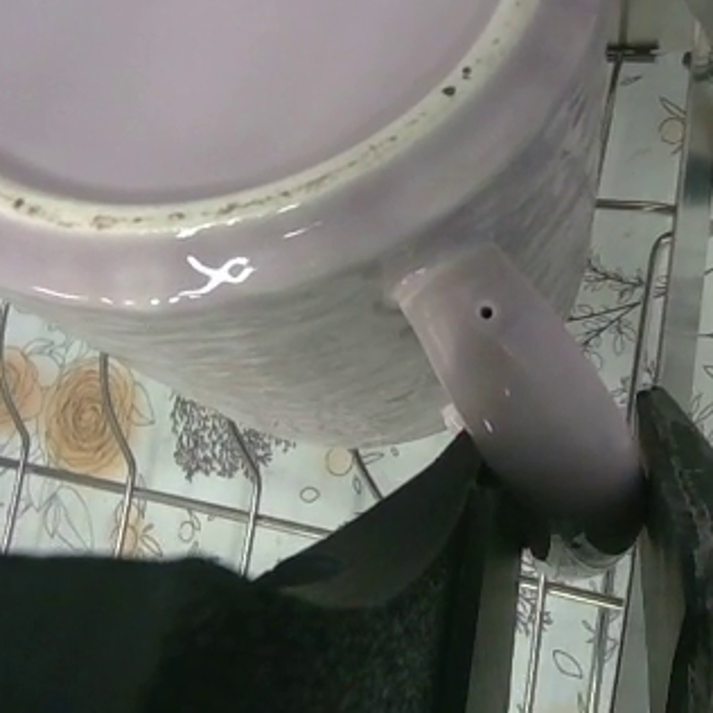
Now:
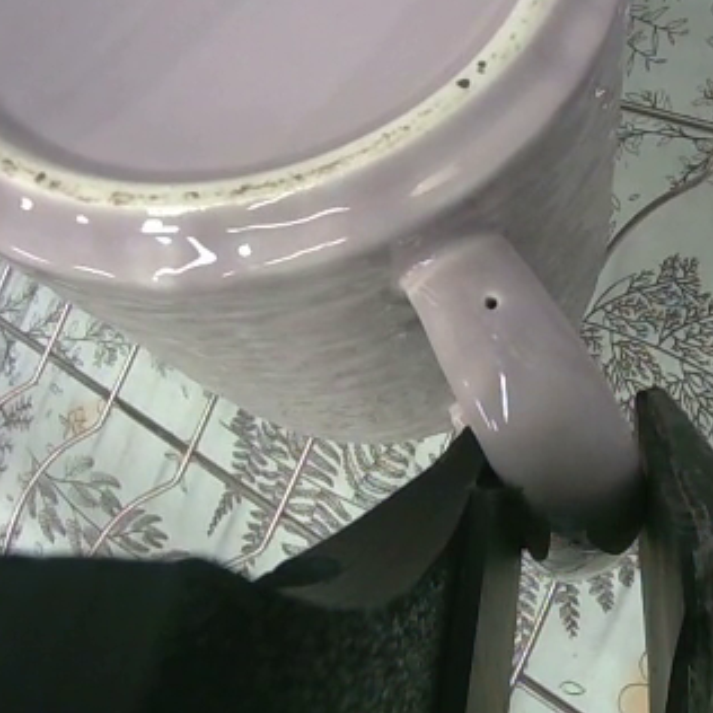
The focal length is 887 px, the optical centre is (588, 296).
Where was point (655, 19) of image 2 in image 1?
hidden
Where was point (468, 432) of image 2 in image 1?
on the gripper
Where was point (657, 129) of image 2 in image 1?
hidden
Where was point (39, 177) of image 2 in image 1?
moved
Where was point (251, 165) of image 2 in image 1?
moved
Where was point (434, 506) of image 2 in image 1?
on the gripper
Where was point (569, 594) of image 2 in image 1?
out of view
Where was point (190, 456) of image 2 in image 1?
out of view
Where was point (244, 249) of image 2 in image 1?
moved
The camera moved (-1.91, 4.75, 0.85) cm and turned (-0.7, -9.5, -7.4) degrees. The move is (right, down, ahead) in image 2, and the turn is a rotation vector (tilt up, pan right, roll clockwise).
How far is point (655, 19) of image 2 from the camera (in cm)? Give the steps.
Same point in image 1: hidden, so can't triangulate
Depth by eye ≈ 26.1 cm
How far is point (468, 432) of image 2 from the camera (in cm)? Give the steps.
Same point in image 1: it moves with the camera, so can't triangulate
Depth by eye ≈ 12.0 cm
